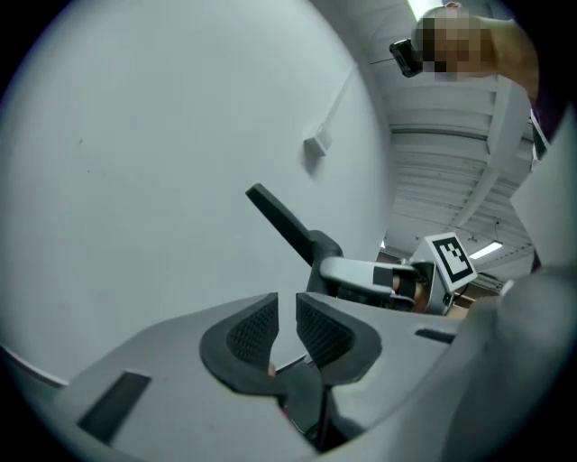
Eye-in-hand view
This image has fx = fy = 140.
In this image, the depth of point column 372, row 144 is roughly 805 mm.
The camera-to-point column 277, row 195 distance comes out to 391 mm.
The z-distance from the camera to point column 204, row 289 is 306 mm.
